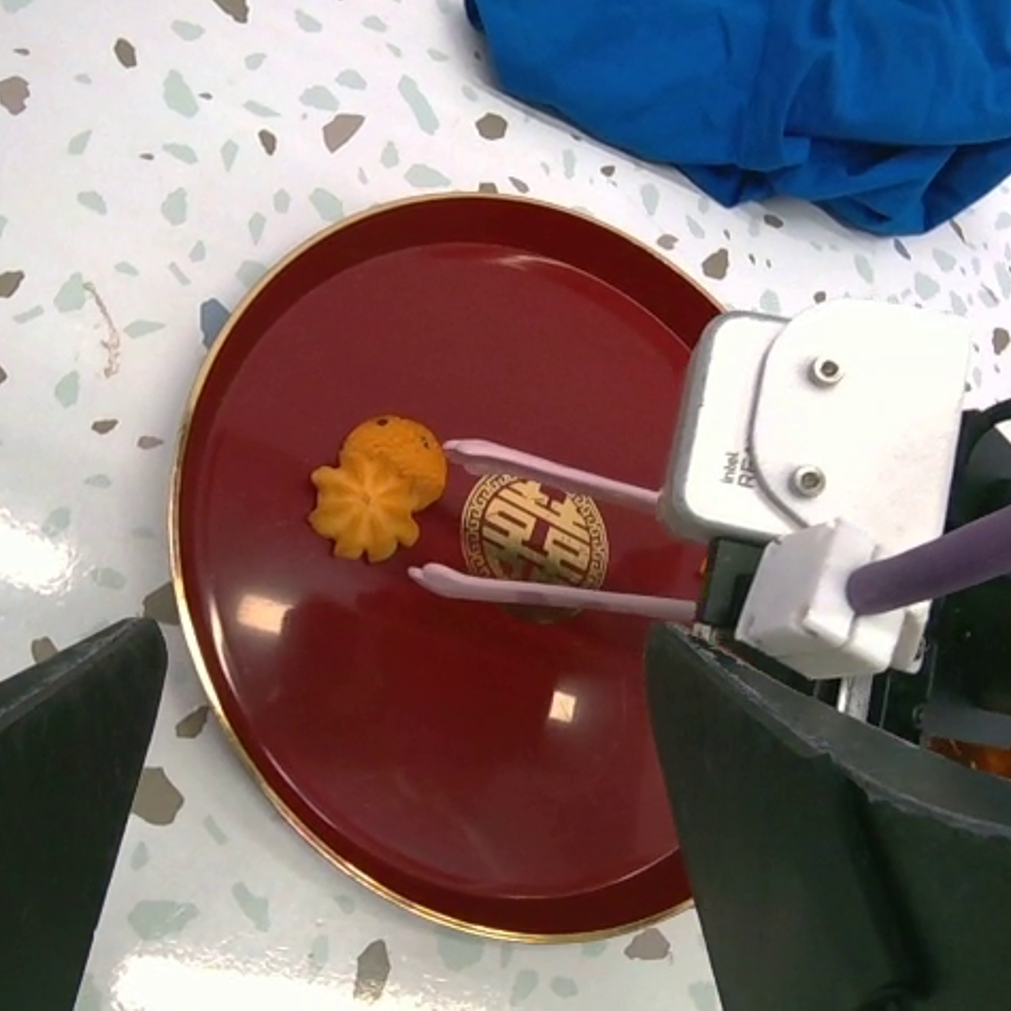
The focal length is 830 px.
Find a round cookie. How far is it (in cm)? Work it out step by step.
Location: (396, 452)
Opposite edges: (352, 432), (448, 473)
Size in the image = √((448 − 352)² + (473 − 432)²) = 104 px
True size ≈ 4.2 cm
Distance from the camera = focal length × true size / size in the image = 830 × 4.2 / 104 = 33.5 cm
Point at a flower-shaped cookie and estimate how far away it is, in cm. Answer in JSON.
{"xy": [367, 514], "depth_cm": 31.0}
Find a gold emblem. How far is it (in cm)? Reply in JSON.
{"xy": [535, 531], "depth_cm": 35.3}
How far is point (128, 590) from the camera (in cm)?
28.8
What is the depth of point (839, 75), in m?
0.404
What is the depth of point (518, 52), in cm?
39.8
